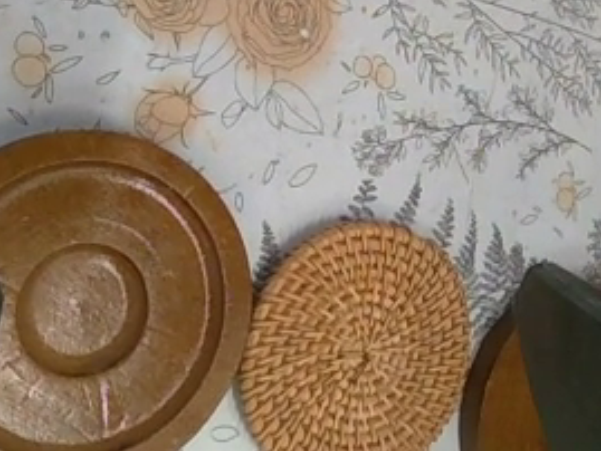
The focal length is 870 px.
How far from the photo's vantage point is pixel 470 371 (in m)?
0.35

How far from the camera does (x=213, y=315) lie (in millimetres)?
281

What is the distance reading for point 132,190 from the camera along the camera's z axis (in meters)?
0.26

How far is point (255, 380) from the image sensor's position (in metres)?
0.29

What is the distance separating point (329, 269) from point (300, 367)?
3.5cm

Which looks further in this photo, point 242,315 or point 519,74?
point 519,74

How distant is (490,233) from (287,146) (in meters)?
0.10

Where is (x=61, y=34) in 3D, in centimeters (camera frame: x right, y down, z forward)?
(-7.2, -5.8, 25.7)

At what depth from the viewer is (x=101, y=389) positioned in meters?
0.27

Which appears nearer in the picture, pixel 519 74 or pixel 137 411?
pixel 137 411

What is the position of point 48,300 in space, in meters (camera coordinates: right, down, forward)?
(-0.075, 0.022, 0.257)

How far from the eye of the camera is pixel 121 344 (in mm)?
270

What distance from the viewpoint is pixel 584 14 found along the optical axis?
1.200 feet

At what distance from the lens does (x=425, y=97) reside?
32.8 centimetres

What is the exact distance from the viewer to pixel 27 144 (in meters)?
0.24

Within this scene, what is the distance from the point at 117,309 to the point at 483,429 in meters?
0.16

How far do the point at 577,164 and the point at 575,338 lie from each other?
0.852 feet

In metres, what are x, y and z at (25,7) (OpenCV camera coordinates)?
(-0.081, -0.065, 0.251)

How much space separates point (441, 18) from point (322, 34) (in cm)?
5.4

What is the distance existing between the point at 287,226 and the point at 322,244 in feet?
0.05
